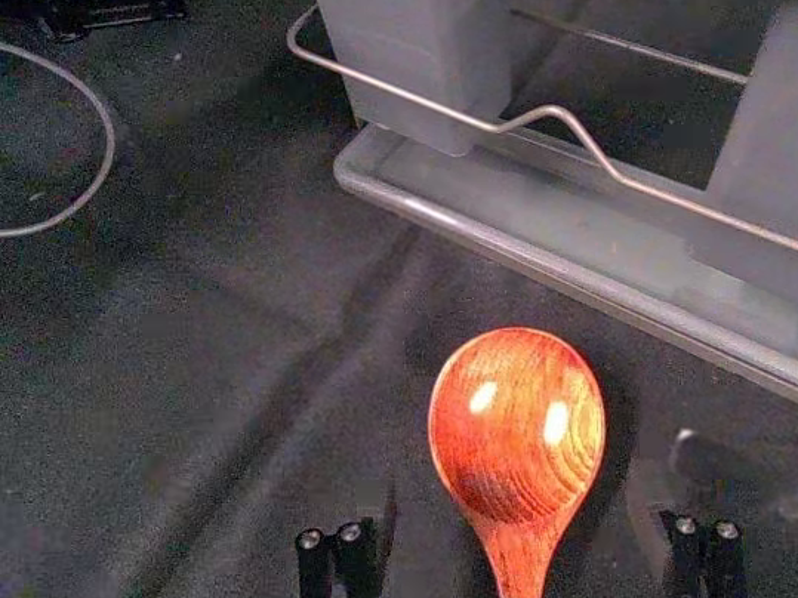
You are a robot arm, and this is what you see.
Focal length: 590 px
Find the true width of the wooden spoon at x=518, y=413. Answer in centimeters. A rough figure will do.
6

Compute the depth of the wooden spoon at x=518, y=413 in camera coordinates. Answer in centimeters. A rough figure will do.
20

